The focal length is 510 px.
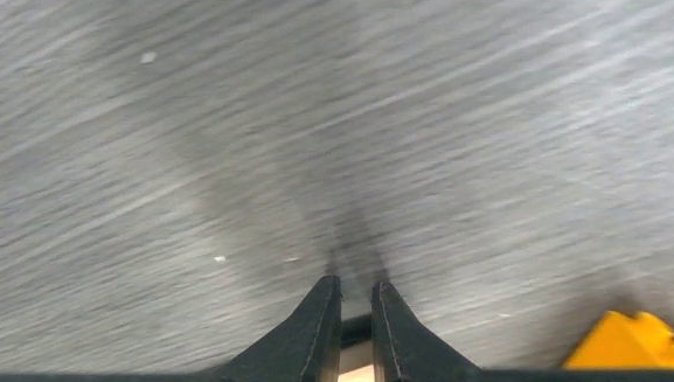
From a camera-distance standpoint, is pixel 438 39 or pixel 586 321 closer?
pixel 438 39

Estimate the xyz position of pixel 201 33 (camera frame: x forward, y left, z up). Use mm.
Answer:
(123, 32, 37)

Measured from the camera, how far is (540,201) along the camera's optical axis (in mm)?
130

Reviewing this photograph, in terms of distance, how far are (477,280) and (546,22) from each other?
7.0 centimetres

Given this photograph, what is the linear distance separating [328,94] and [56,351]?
130mm

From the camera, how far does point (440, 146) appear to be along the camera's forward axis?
5.02 inches

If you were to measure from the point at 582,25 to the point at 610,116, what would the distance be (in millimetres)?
23

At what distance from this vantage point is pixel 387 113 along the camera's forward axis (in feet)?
0.413

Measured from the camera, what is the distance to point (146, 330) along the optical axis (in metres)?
0.163

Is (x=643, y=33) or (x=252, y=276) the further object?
(x=252, y=276)

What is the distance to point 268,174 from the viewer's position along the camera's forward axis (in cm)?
13.6

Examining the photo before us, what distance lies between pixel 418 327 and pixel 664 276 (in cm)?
8.3

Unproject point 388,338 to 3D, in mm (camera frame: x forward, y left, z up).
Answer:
(95, -10, -28)

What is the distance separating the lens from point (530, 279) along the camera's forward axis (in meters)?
0.140

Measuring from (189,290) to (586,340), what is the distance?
0.121 m

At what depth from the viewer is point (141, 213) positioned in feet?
0.477

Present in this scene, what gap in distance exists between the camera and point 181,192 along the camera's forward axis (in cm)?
14.1

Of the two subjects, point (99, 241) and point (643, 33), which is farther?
point (99, 241)

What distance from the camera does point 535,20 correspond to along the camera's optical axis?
11.3cm

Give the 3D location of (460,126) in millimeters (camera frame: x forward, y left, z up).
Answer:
(125, -31, 16)
